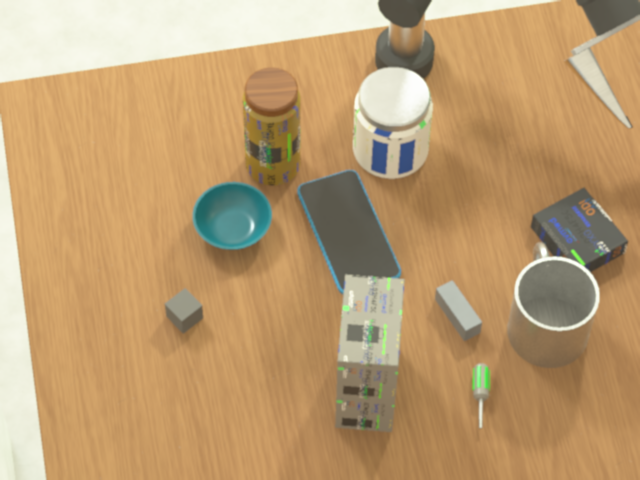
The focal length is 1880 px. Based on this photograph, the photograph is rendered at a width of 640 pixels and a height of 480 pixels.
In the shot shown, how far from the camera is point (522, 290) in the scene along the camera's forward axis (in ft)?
6.64

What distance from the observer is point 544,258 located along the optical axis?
1.99 m

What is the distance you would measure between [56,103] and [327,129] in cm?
31.8

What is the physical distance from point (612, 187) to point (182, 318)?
51.7 cm

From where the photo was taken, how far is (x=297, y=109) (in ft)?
6.68

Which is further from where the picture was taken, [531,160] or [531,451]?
[531,160]

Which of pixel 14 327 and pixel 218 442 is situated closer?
pixel 218 442

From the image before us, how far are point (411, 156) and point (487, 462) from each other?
1.197ft

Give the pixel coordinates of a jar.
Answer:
(392, 122)

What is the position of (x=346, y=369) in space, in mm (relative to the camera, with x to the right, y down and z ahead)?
(26, 128, 1867)

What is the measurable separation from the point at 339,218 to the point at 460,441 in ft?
0.98

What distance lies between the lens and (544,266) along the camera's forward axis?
6.573 ft

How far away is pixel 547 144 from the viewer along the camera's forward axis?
217.3cm

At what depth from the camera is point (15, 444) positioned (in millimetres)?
3010

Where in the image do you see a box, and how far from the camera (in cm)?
(369,353), 185.8 cm

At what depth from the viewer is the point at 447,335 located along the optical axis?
2.04 m

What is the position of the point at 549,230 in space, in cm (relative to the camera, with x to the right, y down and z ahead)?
(25.4, -1.0, 208.0)

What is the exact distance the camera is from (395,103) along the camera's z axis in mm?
2070

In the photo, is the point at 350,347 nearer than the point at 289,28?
Yes
